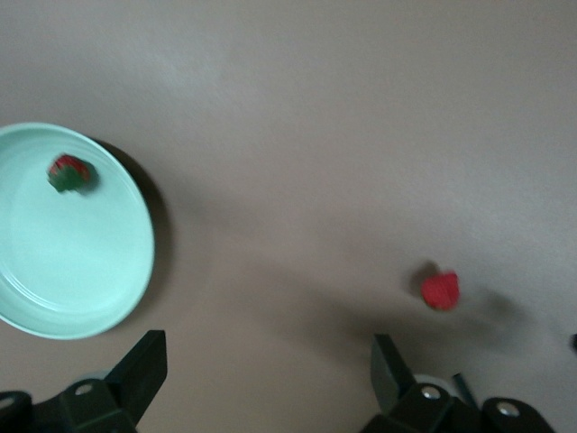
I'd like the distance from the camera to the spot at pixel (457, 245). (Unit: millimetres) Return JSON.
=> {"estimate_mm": 310}
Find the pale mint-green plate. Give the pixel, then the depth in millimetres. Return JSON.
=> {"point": [108, 289], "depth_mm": 337}
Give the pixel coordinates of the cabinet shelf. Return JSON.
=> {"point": null}
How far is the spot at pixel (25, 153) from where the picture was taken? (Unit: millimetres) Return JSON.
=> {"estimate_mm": 320}
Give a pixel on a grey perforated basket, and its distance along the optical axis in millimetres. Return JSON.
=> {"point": null, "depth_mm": null}
